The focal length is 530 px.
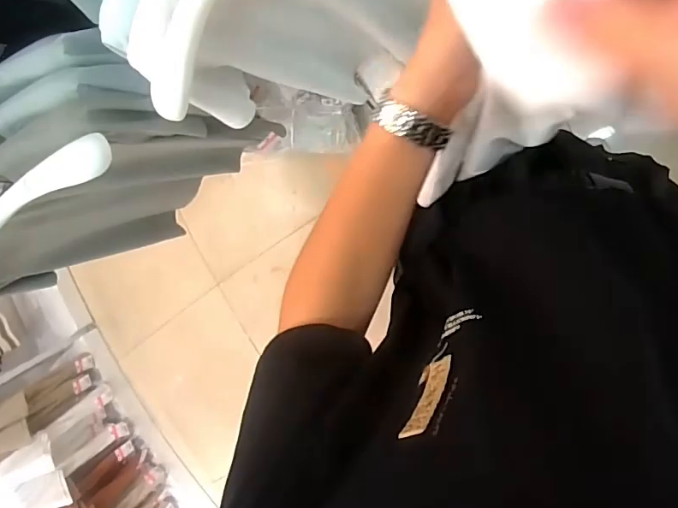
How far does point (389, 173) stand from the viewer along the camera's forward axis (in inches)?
14.84

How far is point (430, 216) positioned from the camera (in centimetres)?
51.6

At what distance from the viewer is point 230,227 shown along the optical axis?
5.532ft

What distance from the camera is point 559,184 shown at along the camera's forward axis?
1.252 feet

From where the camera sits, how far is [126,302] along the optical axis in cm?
181.5

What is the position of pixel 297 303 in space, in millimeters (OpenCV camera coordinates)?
(-34, 37, 412)

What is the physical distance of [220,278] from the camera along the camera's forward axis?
1699 millimetres

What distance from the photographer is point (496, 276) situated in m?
0.313

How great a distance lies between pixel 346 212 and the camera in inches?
15.36

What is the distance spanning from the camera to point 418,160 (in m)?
0.383
